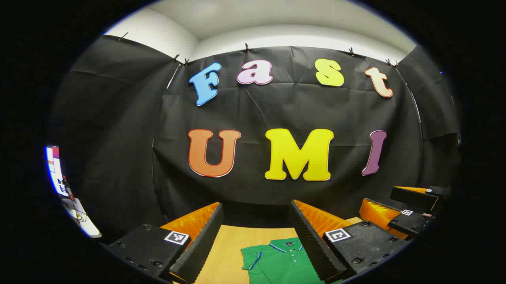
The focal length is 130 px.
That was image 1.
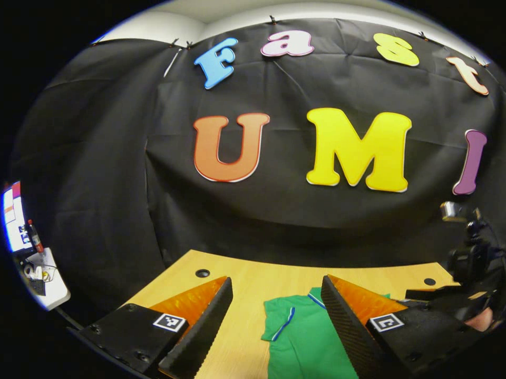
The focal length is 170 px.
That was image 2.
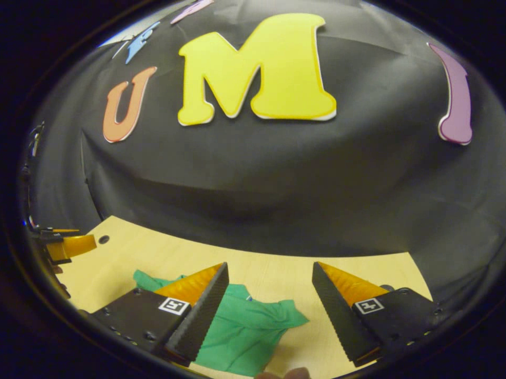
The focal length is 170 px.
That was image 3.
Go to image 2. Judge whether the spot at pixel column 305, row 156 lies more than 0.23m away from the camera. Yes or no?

Yes.

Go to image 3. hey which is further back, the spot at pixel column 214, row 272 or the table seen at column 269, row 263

The table seen at column 269, row 263.

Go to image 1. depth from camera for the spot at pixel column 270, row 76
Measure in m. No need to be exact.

0.62m.

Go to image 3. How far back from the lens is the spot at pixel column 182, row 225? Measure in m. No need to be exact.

0.50m.

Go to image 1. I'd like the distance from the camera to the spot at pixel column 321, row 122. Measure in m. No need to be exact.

0.56m.

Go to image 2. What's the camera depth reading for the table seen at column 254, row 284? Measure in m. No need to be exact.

0.46m.

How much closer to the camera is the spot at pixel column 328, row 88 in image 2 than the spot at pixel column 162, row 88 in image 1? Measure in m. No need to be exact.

0.22m.

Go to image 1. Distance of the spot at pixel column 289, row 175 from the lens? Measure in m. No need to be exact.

0.59m.

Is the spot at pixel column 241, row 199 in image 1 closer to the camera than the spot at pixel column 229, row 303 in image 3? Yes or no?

No.

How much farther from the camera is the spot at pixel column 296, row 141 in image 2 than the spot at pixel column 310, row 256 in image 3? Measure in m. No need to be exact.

0.14m.

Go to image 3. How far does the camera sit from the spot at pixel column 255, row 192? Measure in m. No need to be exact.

0.35m.

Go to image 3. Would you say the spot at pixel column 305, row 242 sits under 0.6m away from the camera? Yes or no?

Yes.

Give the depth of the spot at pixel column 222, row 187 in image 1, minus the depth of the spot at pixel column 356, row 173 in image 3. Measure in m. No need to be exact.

0.34m.

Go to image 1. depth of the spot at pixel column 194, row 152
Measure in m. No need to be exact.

0.64m.

